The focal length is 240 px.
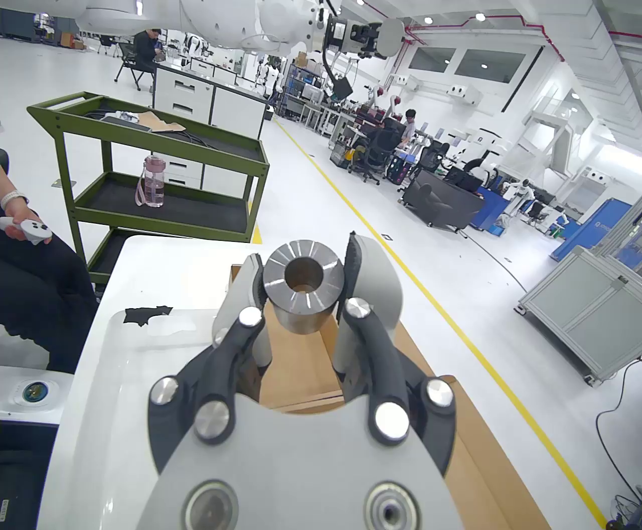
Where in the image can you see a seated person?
(29, 281)

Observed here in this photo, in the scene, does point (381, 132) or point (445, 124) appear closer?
point (381, 132)

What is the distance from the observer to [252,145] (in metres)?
1.066

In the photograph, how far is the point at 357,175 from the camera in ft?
13.415

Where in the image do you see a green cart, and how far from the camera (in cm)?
(150,166), 91.7 cm

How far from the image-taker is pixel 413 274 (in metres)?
2.128

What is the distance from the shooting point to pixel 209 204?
45.99 inches

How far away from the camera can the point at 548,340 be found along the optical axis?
2.046m

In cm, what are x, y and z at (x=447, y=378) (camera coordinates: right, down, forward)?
(29.4, 27.8, 51.7)

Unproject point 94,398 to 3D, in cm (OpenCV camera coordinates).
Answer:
(-28.3, 18.5, 28.4)

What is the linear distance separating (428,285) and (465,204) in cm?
179.3

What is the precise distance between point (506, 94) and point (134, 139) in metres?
6.546

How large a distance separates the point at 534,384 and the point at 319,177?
3.019m

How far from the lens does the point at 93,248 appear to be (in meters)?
1.172

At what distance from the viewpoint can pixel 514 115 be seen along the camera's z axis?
4.459 m

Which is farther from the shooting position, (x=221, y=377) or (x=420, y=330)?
(x=420, y=330)

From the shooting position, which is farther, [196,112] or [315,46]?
[196,112]

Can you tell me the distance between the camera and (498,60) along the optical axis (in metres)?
4.618

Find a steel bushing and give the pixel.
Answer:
(303, 287)

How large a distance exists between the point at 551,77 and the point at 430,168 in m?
3.123
